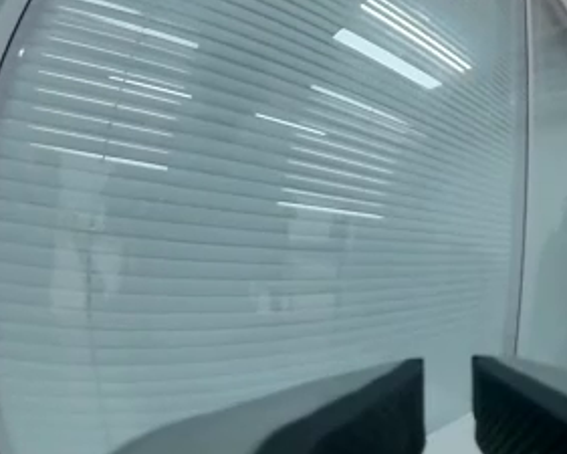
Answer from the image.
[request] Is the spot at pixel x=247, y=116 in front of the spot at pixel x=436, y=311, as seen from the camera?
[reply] Yes
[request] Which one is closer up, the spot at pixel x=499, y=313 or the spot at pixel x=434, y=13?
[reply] The spot at pixel x=434, y=13
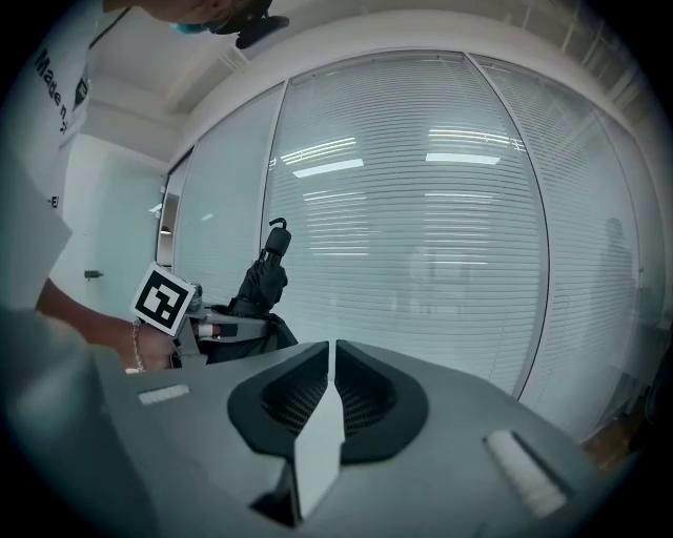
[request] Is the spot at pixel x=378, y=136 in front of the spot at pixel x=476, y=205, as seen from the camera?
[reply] No
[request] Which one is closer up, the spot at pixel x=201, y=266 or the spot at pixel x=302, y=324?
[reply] The spot at pixel x=302, y=324
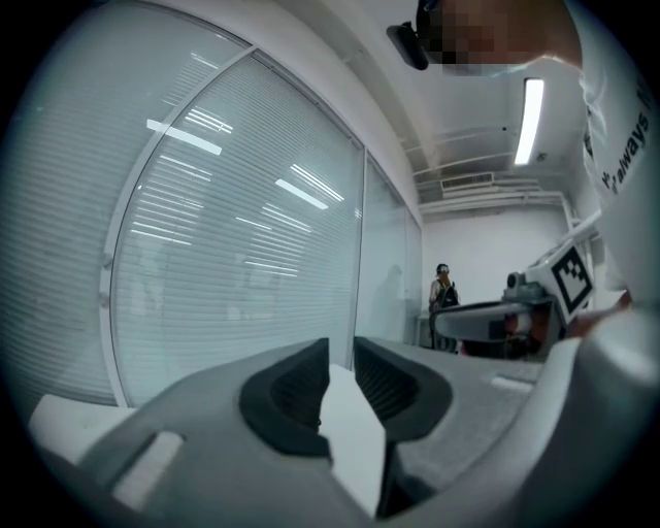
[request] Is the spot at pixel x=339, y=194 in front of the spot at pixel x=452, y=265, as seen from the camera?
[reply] Yes
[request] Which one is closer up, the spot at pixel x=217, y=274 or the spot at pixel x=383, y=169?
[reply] The spot at pixel x=217, y=274
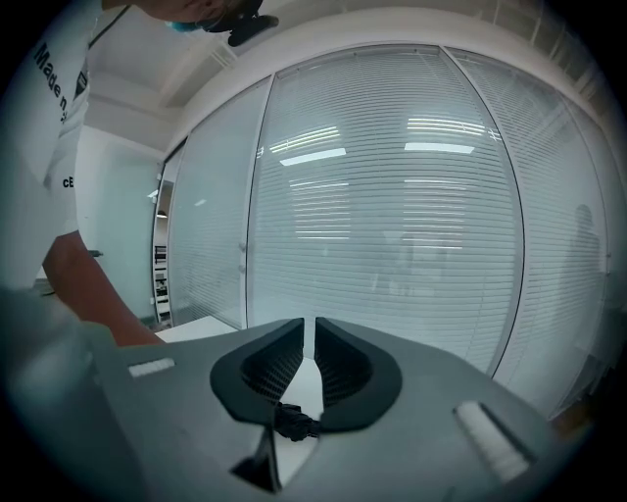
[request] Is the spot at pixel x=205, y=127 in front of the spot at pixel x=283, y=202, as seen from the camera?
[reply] No
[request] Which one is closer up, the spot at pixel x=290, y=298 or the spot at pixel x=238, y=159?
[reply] The spot at pixel x=290, y=298
